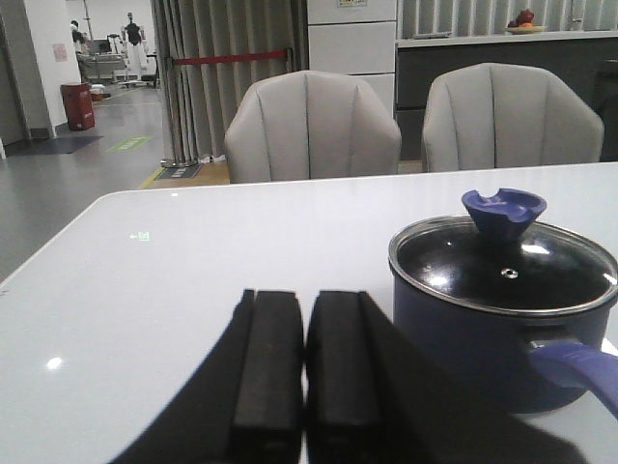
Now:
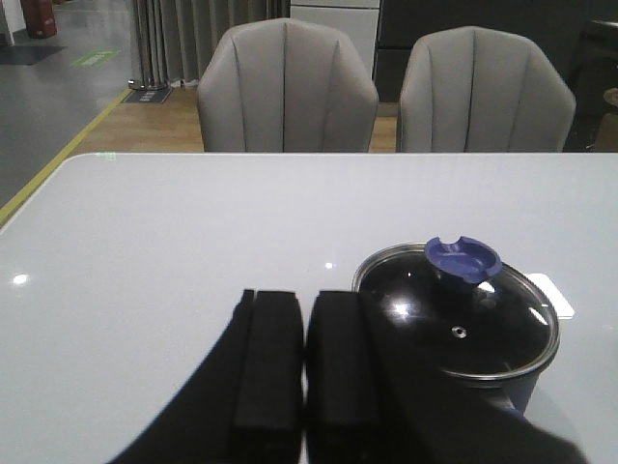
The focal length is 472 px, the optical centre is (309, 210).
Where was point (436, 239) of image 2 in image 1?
[474, 191]
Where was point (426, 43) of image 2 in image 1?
[443, 80]
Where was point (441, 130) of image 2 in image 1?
[468, 163]
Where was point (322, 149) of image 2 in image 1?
hidden
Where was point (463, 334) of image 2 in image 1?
[513, 275]
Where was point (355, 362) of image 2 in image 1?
on the gripper
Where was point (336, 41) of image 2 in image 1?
[355, 86]
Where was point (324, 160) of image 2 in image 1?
[352, 183]
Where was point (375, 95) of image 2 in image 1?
[397, 132]
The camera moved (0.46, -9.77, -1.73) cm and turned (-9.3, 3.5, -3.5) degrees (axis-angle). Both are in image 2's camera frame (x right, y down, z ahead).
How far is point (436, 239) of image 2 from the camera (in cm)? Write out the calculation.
Same point in image 1: (474, 191)
Lens distortion: small
With the camera's turn undone = (474, 191) rotated by (9.3, -3.5, 3.5) degrees = (448, 124)
Shift in y = 124 - 239 = -115 px
Pixels from centre = 124 - 210 = -86 px
Depth = (focal length · move down - pixels from centre · move ahead) / shift = (472 · (-9.77) - (-86) · (-1.73)) / (-115) = (-4611.44 - 148.78) / (-115) = -4760.22 / (-115) = 41.4 cm
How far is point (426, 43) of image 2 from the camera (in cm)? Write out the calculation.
Same point in image 1: (443, 80)
Lens distortion: small
With the camera's turn undone = (443, 80) rotated by (9.3, -3.5, 3.5) degrees = (430, 4)
Shift in y = 4 - 43 = -39 px
Pixels from centre = 4 - 210 = -206 px
Depth = (focal length · move down - pixels from centre · move ahead) / shift = (472 · (-9.77) - (-206) · (-1.73)) / (-39) = (-4611.44 - 356.38) / (-39) = -4967.82 / (-39) = 127.4 cm
